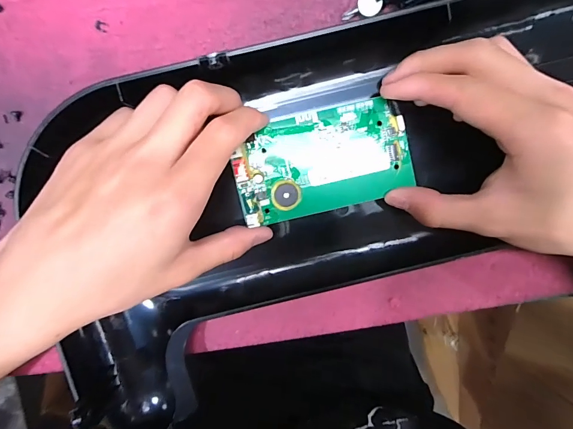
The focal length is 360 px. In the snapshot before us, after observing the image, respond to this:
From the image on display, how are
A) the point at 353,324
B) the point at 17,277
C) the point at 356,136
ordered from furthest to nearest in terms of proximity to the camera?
the point at 353,324 → the point at 356,136 → the point at 17,277

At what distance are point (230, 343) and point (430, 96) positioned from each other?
0.648 feet

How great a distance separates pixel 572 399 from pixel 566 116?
406mm

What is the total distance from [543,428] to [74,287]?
548 millimetres

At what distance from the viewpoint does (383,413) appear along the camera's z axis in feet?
1.128

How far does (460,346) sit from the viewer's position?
0.825 m

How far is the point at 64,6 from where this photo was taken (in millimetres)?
215

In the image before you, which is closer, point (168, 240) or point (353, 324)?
point (168, 240)

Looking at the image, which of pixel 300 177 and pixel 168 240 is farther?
pixel 300 177

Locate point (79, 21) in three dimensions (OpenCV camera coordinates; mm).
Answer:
(-126, -117, 215)

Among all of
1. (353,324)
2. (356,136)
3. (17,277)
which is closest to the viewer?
(17,277)

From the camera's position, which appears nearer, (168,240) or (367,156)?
(168,240)

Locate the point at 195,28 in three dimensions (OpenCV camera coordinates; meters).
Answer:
(-0.055, -0.114, 0.217)

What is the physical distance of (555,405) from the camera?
42.5cm

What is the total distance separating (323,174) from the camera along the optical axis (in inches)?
8.59

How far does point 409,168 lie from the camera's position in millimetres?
218

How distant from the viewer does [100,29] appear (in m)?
0.215

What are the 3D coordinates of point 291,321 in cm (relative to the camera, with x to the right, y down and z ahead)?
(0.4, 7.4, 24.4)

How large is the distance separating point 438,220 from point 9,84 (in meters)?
0.269

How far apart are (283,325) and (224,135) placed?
0.449 ft

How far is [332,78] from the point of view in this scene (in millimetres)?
219

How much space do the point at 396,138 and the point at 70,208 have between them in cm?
17.9

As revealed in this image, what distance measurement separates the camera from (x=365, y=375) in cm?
42.9
